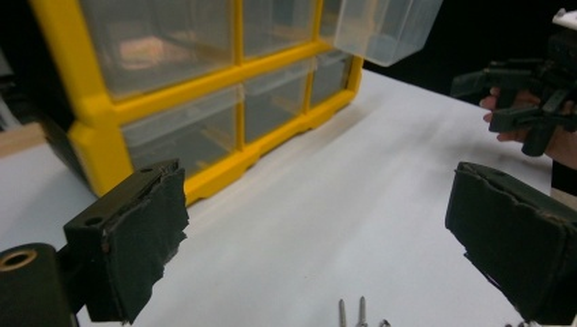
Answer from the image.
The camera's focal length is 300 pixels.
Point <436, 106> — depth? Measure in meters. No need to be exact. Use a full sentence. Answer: The range from the camera to point <436, 106> is 0.52 meters.
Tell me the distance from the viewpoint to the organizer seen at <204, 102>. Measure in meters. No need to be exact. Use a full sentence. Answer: The organizer seen at <204, 102> has a depth from the camera of 0.25 meters.
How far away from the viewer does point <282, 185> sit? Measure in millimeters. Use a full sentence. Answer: Along the camera's viewing axis, point <282, 185> is 329 millimeters out.
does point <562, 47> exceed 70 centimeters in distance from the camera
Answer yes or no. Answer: no
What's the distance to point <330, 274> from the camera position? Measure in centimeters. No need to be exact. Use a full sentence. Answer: Relative to the camera, point <330, 274> sits at a depth of 25 centimeters.
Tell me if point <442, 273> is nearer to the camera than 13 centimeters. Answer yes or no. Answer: no
